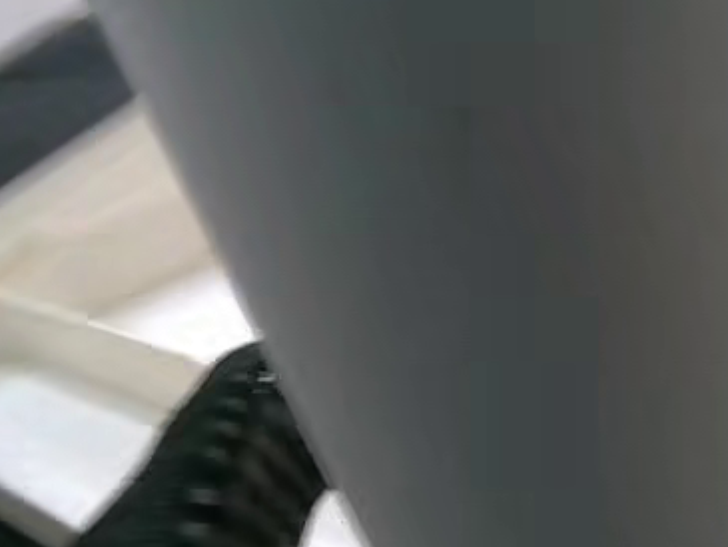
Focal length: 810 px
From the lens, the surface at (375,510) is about 61 mm away.
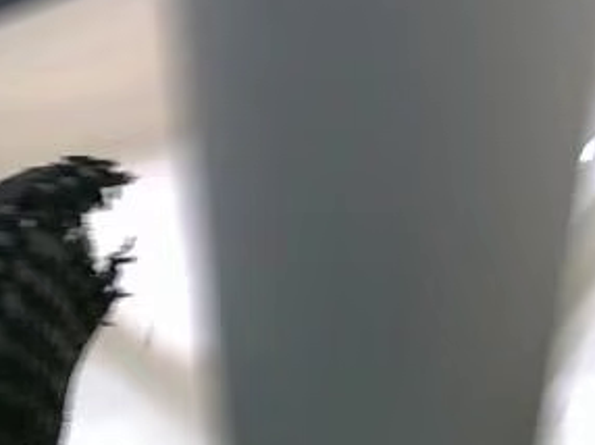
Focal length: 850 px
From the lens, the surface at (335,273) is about 72 mm away.
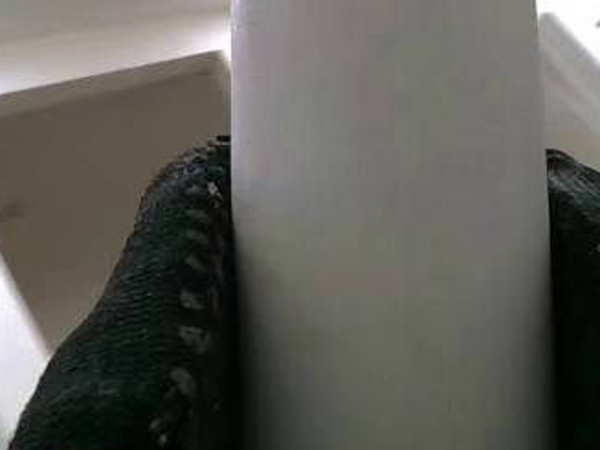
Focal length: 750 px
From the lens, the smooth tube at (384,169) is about 69 mm away.
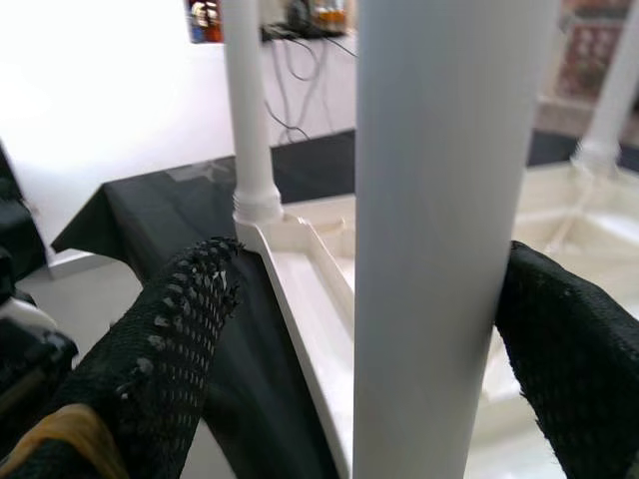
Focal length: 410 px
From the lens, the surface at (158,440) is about 61 mm away.
